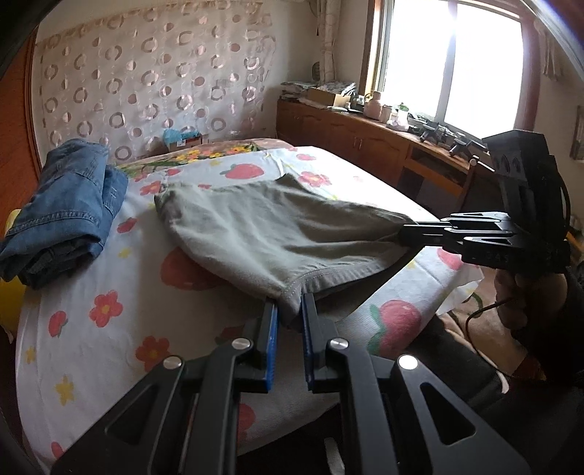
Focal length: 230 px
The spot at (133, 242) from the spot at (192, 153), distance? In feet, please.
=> Approximately 3.9 feet.
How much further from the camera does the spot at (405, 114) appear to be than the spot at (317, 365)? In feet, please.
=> Approximately 4.1 feet.
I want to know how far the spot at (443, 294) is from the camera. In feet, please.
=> Approximately 0.7 feet.
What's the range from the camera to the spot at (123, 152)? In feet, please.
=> Approximately 4.8 feet.
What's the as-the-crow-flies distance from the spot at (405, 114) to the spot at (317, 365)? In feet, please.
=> Approximately 5.9 feet.
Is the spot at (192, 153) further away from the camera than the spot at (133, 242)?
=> Yes.
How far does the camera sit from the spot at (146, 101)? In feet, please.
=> Approximately 4.4 feet.
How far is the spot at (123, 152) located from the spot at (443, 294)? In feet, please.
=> Approximately 7.4 feet.
